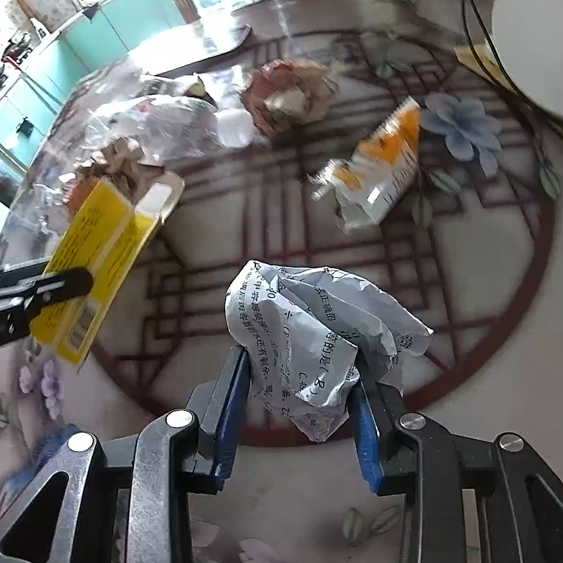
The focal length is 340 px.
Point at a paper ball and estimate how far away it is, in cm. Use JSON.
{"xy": [319, 338], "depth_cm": 9.7}
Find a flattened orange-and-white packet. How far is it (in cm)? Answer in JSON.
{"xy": [379, 174], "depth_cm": 18.3}
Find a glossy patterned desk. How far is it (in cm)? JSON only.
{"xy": [482, 338], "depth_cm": 16.0}
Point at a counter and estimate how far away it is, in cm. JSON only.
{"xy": [482, 392], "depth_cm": 14.8}
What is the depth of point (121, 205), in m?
0.193
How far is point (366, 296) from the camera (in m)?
0.110
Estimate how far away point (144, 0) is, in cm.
169.1
